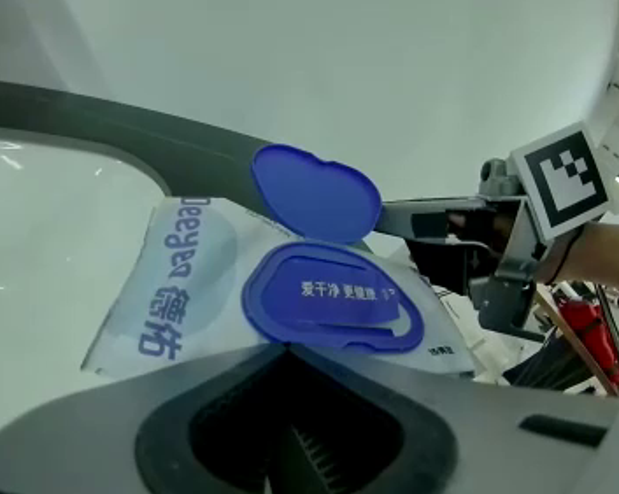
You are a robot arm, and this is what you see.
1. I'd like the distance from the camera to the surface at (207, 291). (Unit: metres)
0.106 m
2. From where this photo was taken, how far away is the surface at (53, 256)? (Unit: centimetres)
14.9 cm
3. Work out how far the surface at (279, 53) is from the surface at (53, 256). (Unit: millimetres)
319 mm
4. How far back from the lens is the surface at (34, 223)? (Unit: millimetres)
150 mm
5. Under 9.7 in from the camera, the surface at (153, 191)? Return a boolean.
true
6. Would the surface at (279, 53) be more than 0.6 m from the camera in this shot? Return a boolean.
false
